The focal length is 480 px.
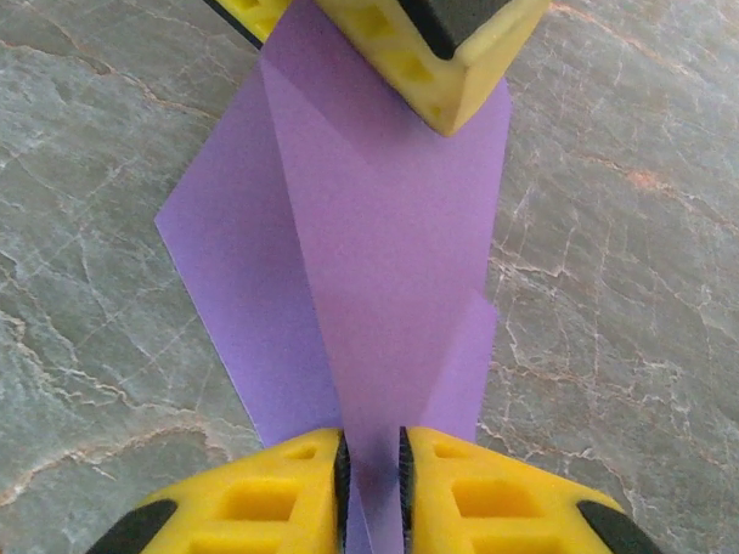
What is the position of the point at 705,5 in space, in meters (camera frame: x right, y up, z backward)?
(0.218, 0.176, -0.301)

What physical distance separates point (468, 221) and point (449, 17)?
3.00 inches

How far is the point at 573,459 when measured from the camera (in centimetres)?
13.1

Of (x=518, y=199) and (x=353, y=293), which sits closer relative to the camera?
(x=353, y=293)

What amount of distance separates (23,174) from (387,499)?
0.123 meters

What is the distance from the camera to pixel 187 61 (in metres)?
0.159

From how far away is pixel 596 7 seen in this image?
25.8 cm

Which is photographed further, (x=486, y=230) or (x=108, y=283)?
(x=486, y=230)

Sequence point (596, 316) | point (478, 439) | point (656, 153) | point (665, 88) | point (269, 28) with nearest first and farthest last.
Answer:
point (269, 28)
point (478, 439)
point (596, 316)
point (656, 153)
point (665, 88)

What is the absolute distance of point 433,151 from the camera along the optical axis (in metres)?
0.130

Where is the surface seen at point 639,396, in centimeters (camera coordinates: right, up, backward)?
(8.4, -3.7, -14.6)

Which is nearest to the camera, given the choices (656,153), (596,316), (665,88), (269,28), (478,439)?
(269,28)

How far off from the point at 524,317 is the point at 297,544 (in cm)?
11.0

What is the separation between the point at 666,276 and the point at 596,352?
0.052m

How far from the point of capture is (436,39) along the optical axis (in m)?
0.079

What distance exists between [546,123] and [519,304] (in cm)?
9.1

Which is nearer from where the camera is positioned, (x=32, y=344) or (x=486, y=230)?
(x=32, y=344)

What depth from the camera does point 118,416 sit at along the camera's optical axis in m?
0.106

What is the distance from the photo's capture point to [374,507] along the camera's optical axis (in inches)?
3.84

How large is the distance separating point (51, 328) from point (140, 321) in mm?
19

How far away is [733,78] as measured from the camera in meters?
0.264

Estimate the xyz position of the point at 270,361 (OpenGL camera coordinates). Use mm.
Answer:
(-23, -20, -113)

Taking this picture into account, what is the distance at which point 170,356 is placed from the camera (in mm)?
115
